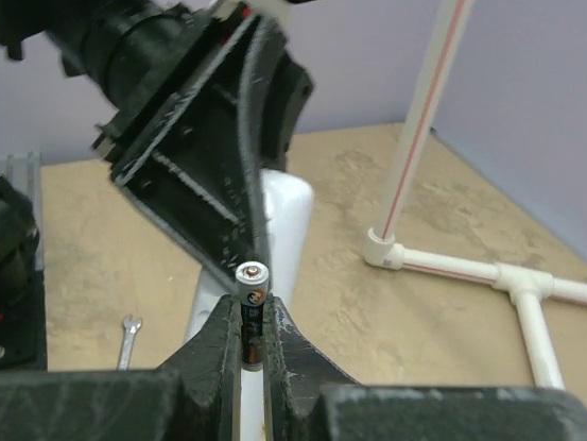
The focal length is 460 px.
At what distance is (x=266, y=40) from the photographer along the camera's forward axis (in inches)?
7.58

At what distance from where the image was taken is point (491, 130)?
82.8cm

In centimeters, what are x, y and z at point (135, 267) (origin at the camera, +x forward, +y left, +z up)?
(55.6, 19.6, -5.8)

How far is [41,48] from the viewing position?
617 millimetres

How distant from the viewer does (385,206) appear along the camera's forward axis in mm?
555

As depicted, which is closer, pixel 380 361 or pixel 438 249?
pixel 380 361

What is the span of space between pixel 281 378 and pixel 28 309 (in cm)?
49.7

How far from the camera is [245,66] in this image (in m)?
0.190

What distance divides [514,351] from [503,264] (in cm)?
15.0

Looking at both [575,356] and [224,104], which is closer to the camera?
[224,104]

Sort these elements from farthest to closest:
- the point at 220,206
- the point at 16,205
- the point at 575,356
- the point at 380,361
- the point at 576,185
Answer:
the point at 576,185 > the point at 575,356 > the point at 380,361 > the point at 16,205 > the point at 220,206

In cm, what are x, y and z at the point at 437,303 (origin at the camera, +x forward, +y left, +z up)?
(57.8, -17.6, -10.2)

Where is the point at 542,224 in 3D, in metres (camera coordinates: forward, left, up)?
(0.732, -0.381, -0.007)

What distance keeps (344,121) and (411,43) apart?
18.4 cm

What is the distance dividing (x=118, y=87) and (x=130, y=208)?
44.1 cm

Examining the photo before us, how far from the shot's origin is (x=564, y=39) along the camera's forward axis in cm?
68.7

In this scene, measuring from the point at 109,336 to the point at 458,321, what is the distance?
399 millimetres

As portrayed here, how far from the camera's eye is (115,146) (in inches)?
7.62

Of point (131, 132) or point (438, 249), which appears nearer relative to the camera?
point (131, 132)

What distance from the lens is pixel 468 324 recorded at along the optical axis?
55.8 cm

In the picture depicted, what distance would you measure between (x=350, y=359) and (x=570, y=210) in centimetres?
44.5

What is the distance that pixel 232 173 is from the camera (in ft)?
0.647

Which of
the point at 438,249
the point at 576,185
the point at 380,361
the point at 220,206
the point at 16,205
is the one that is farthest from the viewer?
the point at 576,185
